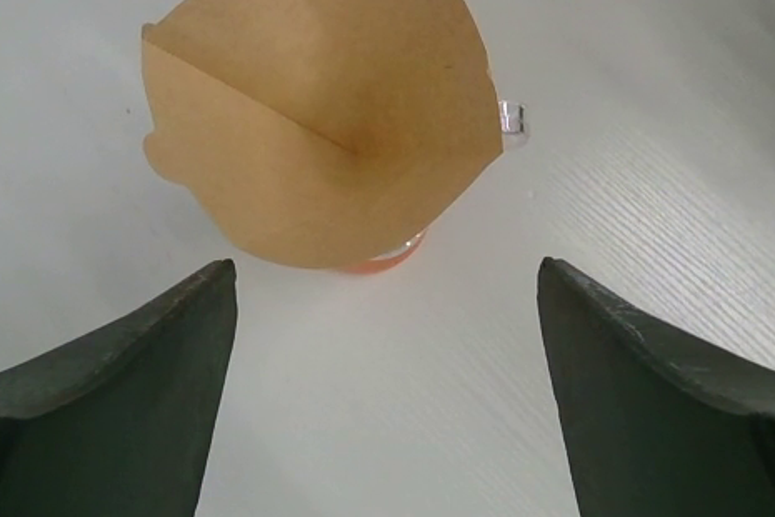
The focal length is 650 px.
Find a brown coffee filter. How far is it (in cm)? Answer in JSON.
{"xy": [319, 85], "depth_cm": 25.4}
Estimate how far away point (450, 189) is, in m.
0.20
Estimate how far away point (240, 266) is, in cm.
42.2
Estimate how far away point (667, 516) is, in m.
0.08
